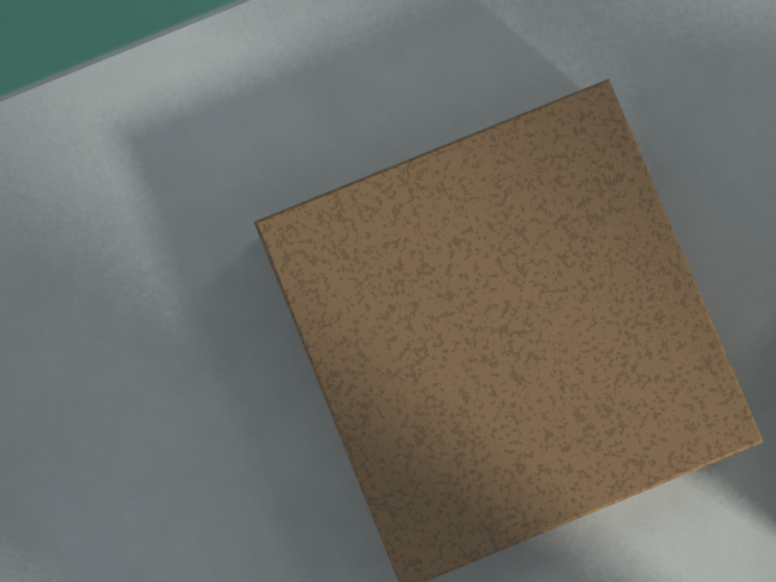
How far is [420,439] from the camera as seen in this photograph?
0.27 metres

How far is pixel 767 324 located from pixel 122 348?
6.29 inches

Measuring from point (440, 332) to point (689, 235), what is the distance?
7.1cm

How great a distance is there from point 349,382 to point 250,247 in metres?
0.05

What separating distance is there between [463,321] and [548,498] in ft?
0.15

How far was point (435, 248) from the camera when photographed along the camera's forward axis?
27.0cm

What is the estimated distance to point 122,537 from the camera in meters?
0.29

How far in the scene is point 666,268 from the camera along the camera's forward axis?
0.27 m

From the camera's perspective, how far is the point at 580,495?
0.27 metres

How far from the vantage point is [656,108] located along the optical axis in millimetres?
295

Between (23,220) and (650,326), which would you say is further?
(23,220)

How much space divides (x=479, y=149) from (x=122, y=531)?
0.13 metres

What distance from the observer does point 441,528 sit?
266 millimetres

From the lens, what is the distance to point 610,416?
268mm

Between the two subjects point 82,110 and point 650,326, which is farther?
point 82,110

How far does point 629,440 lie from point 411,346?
0.05 m

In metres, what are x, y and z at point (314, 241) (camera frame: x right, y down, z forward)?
(-0.017, -0.011, 0.270)

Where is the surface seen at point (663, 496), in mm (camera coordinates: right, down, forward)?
(68, 50, 288)

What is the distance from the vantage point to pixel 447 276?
27.0 centimetres

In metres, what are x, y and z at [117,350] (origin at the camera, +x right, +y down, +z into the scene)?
(-0.067, 0.015, 0.290)
